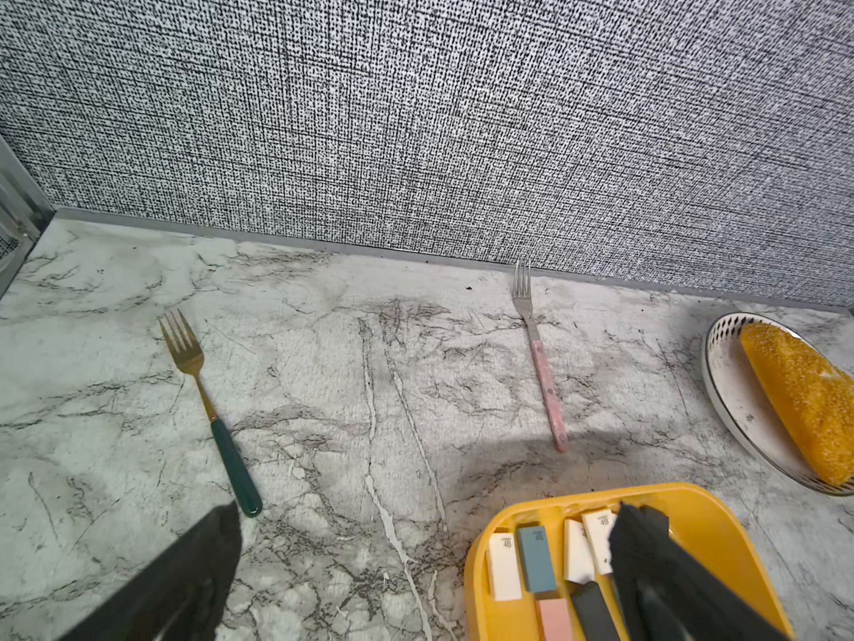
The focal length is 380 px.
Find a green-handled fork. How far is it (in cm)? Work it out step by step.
Location: (184, 347)
Opposite edges: (169, 314), (258, 513)
Span in pixels = √((258 - 169)² + (513 - 314)²) = 218 px
Real span ≈ 19.5 cm
Distance = focal length · real span / span in pixels = 380 · 19.5 / 218 = 34.0 cm
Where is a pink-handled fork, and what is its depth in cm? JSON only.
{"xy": [520, 288], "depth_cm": 47.0}
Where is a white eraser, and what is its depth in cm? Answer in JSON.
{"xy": [504, 578], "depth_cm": 30.2}
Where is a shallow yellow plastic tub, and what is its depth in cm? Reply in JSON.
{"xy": [704, 526], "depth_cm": 32.7}
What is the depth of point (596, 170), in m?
0.418
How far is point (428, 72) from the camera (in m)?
0.338
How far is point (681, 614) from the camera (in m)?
0.061
